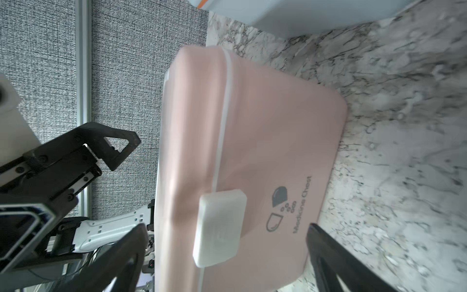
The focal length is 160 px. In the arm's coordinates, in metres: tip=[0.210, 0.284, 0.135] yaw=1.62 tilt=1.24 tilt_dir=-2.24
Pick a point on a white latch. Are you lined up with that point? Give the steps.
White latch: at (219, 229)
Where the gripper would land if lowered vertically: (355, 216)
Offset right in the picture ≈ -0.013 m
Offset up in the picture ≈ 0.001 m
Picture right, in the arm's axes = (cos(yaw), sin(yaw)) = (cos(1.62), sin(1.62)) = (-0.049, 0.999)
Picture up, in the arm's axes = (-sin(yaw), cos(yaw)) = (-0.999, -0.049)
Move = offset right × picture right + offset up × picture up = -0.013 × (-0.049, 0.999) + 0.001 × (-0.999, -0.049) = (0.000, -0.013) m
New position = tip + move = (0.210, 0.284) + (0.000, -0.013) = (0.210, 0.271) m
Distance to move = √(0.000² + (-0.013)²) = 0.013 m
Lined up (within 0.02 m)? 0.013 < 0.02, so yes
